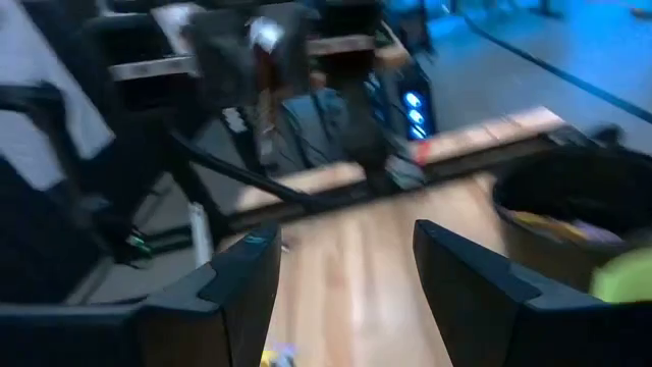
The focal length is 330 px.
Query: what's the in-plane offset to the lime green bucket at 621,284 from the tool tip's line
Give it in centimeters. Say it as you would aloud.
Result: right by twenty-seven centimetres, then down by fourteen centimetres
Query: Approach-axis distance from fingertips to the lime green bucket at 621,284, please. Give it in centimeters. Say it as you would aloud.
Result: sixteen centimetres
